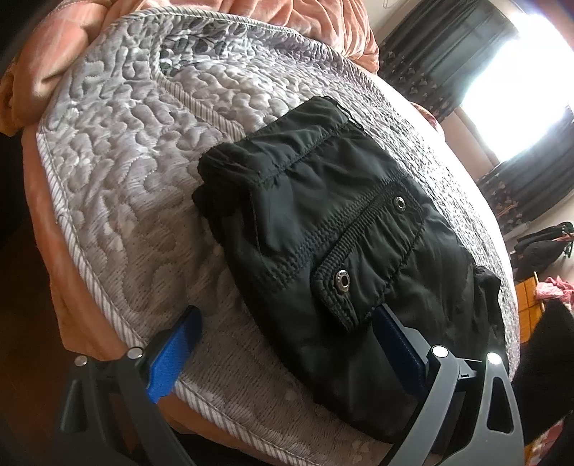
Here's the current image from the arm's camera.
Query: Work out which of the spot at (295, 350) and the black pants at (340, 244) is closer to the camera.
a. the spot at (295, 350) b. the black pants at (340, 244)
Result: a
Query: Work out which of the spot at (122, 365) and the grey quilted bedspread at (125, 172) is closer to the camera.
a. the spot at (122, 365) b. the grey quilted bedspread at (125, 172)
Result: a
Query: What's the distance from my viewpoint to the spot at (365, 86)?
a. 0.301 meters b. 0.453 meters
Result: b
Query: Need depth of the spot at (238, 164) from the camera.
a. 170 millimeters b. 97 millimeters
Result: b
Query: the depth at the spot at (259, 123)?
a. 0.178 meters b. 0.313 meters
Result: a
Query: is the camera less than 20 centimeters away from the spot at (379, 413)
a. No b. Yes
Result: b
